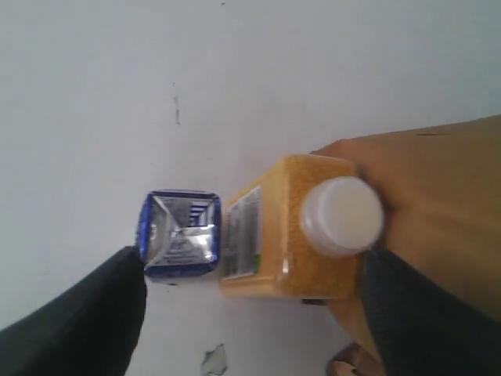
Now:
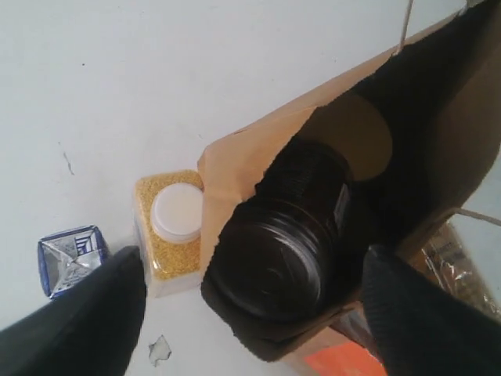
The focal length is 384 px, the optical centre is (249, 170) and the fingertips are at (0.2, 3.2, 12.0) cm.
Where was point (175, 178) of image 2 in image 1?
[331, 167]
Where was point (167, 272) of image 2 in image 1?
[293, 285]
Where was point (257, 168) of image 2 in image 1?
out of view
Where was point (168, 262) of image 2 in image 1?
[296, 272]
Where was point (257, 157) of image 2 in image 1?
out of view
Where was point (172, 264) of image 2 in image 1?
[300, 276]
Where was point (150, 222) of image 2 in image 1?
[296, 216]
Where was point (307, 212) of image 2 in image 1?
out of view
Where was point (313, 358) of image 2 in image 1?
out of view
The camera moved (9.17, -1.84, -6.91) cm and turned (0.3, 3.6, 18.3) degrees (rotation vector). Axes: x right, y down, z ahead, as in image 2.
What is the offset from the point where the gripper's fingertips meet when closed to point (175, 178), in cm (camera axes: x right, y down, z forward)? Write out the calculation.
In image 1: (331, 167)
Lens distortion: small
Without the rotation = (331, 167) rotated by (-0.3, -3.6, -18.3) degrees = (302, 147)
Parallax in x = 302 - 175 = 127 px
Pixels from centre = 302 - 249 = 53 px
Depth = (focal length * move right - pixels from centre * move ahead) / parallax = (384 * 9.17 - 53 * (-6.91)) / 127 = (3521.28 - (-366.23)) / 127 = 3887.51 / 127 = 30.6 cm
Right of the camera = (x - centre x) * depth / focal length = (175 - 249) * 30.6 / 384 = -5.9 cm
Down from the camera = (y - centre y) * depth / focal length = (178 - 170) * 30.6 / 384 = 0.6 cm
From the fingertips = (right, down, depth) - fingertips = (-5.9, 0.6, 30.6) - (0.2, 3.2, 12.0) = (-6.1, -2.6, 18.6) cm
Would closing now pinch that exact spot? no
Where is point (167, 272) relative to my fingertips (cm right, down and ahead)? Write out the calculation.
In image 1: (293, 285)
Lens distortion: small
Without the rotation = (293, 285) rotated by (-0.3, -3.6, -18.3) degrees = (303, 271)
Parallax in x = 303 - 167 = 136 px
Pixels from centre = 303 - 249 = 54 px
Depth = (focal length * move right - pixels from centre * move ahead) / parallax = (384 * 9.17 - 54 * (-6.91)) / 136 = (3521.28 - (-373.14)) / 136 = 3894.42 / 136 = 28.6 cm
Right of the camera = (x - centre x) * depth / focal length = (167 - 249) * 28.6 / 384 = -6.1 cm
Down from the camera = (y - centre y) * depth / focal length = (272 - 170) * 28.6 / 384 = 7.6 cm
From the fingertips = (right, down, depth) - fingertips = (-6.1, 7.6, 28.6) - (0.2, 3.2, 12.0) = (-6.3, 4.4, 16.6) cm
Would closing now pinch that exact spot? no
